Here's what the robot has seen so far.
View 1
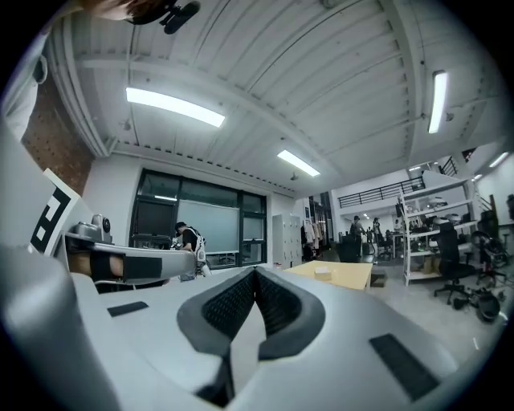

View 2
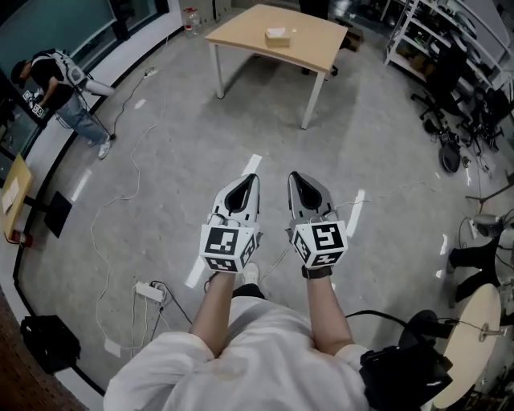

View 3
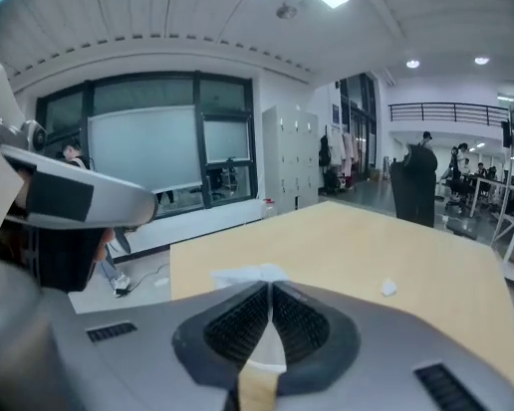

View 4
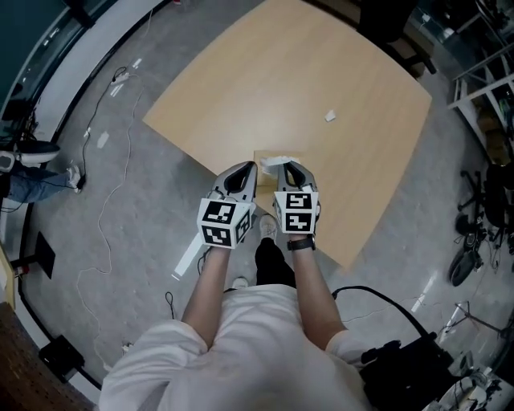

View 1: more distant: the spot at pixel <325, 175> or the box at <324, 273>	The spot at pixel <325, 175>
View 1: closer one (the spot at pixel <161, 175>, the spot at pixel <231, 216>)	The spot at pixel <161, 175>
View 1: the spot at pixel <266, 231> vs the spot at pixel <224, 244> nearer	The spot at pixel <224, 244>
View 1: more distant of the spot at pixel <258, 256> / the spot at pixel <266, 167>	The spot at pixel <258, 256>
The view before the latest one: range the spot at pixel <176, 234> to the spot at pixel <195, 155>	1.21 meters
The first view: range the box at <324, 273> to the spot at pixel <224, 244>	2.49 meters
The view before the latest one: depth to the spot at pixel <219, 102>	2.21 meters
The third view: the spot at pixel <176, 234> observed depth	2.01 meters
